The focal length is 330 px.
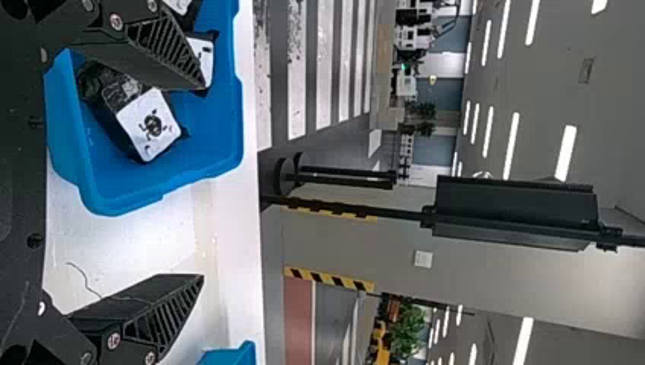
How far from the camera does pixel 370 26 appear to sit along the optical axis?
565.2cm

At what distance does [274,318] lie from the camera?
9.206 ft

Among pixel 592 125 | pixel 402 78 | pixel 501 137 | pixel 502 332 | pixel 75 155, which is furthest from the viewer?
pixel 402 78

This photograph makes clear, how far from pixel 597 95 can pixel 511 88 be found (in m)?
3.029

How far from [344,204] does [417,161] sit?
10280 mm

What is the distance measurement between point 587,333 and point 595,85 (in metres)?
2.390

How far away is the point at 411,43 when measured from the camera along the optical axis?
8.605m

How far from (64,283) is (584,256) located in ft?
8.971

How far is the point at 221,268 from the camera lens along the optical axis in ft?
1.896

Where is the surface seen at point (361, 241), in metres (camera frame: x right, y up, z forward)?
(0.304, -0.475, 2.616)

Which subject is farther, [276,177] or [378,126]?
[378,126]

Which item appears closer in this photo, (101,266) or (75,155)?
(75,155)

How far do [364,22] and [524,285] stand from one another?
14.109ft

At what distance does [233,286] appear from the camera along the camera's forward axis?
62.2 cm

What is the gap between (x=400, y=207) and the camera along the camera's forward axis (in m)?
2.607

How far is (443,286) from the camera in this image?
2.502m

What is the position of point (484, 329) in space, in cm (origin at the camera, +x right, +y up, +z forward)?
(284.0, -260.8, 574.2)

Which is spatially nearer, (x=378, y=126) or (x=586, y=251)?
(x=586, y=251)

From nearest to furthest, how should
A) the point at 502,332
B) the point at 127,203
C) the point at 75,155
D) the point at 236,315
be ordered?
the point at 75,155 → the point at 127,203 → the point at 236,315 → the point at 502,332

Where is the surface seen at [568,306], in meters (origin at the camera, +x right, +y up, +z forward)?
(1.704, -0.872, 2.265)

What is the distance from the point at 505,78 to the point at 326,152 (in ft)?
16.013

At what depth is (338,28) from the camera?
12.457 ft

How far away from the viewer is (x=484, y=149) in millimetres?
7597
